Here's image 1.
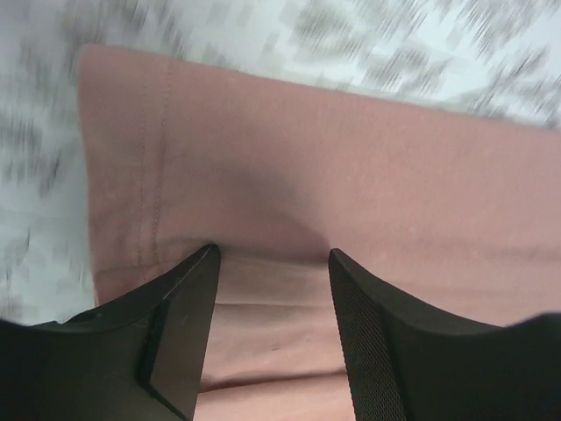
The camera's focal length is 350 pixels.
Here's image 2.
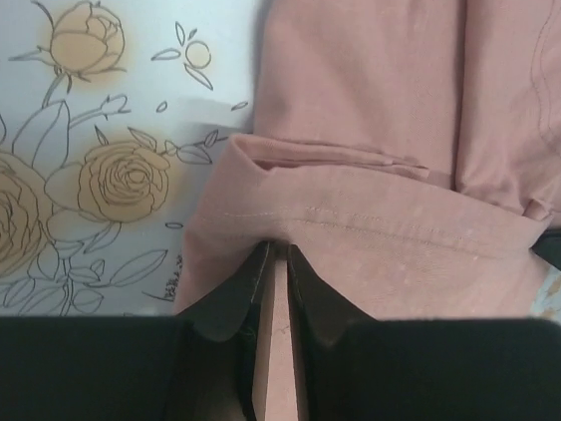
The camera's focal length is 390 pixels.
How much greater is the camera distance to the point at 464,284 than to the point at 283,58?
10 centimeters
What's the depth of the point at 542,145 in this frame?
22 centimeters
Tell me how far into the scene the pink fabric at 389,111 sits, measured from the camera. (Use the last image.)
15 centimeters
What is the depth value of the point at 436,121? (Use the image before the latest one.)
14 centimeters
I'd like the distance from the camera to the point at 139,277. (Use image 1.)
15 centimeters
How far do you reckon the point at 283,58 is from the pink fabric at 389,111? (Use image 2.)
5 centimeters
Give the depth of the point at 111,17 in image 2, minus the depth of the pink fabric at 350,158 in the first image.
-5 centimeters
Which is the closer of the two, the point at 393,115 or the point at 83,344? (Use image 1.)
The point at 83,344
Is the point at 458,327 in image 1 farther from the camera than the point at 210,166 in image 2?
No
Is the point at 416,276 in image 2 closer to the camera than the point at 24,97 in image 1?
No
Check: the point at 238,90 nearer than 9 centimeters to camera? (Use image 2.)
No
